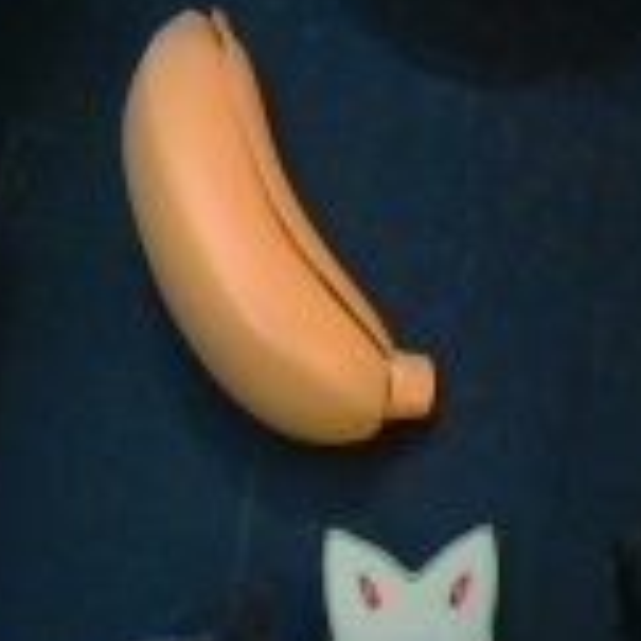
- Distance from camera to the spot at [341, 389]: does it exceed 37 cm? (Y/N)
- N.
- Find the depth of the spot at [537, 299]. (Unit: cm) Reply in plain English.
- Along the camera's viewing axis, the spot at [537, 299] is 20.0 cm out.
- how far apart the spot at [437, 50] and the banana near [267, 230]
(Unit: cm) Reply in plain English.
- The distance separating the spot at [437, 50] and the banana near [267, 230] is roughly 7.1 cm.
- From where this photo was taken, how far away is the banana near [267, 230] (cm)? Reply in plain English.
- From where the picture was taken, the banana near [267, 230] is about 17.5 cm away.
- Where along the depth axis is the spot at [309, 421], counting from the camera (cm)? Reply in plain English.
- The spot at [309, 421] has a depth from the camera of 17.4 cm.
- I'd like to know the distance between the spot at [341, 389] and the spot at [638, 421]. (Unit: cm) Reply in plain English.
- As the crow flies, the spot at [341, 389] to the spot at [638, 421] is 7.5 cm.
